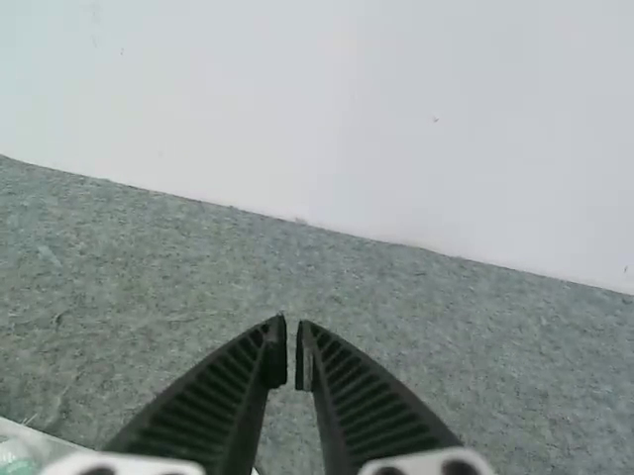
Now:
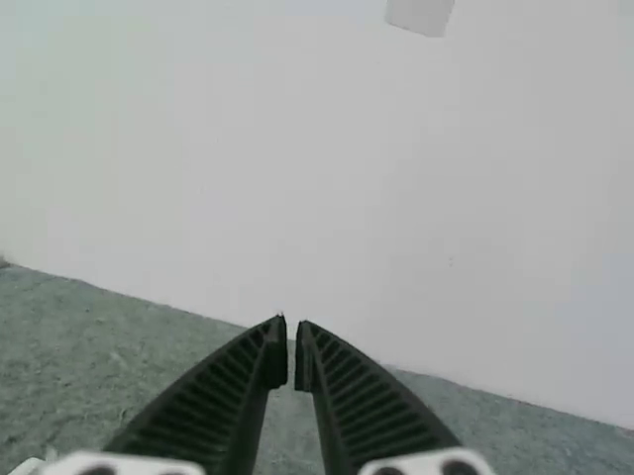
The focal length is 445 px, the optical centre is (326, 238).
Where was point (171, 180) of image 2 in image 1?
[75, 21]
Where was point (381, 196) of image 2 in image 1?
[350, 35]
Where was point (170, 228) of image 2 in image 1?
[88, 85]
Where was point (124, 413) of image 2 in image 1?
[59, 318]
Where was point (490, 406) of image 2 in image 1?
[467, 274]
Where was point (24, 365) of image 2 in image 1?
out of view
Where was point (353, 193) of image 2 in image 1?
[312, 31]
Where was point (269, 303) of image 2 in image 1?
[224, 173]
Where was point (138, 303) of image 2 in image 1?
[70, 179]
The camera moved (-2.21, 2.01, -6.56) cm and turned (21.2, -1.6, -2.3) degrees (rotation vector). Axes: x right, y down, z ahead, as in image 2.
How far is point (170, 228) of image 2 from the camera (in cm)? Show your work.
In image 1: (88, 85)
Lens distortion: small
Without the rotation = (88, 85) rotated by (-21.2, 1.6, 2.3) degrees = (119, 248)
Parallax in x = 119 − 170 = -51 px
Pixels from centre = 119 − 326 = -207 px
Depth = (focal length × move right − pixels from centre × move ahead) ÷ parallax = (445 × (-2.21) − (-207) × (-6.56)) ÷ (-51) = (-983.45 − 1357.92) ÷ (-51) = -2341.37 ÷ (-51) = 45.9 cm
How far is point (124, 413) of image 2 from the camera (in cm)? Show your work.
In image 1: (59, 318)
Lens distortion: small
Without the rotation = (59, 318) rotated by (-21.2, 1.6, 2.3) degrees = (32, 493)
Parallax in x = 32 − 124 = -92 px
Pixels from centre = 32 − 326 = -294 px
Depth = (focal length × move right − pixels from centre × move ahead) ÷ parallax = (445 × (-2.21) − (-294) × (-6.56)) ÷ (-92) = (-983.45 − 1928.64) ÷ (-92) = -2912.09 ÷ (-92) = 31.7 cm
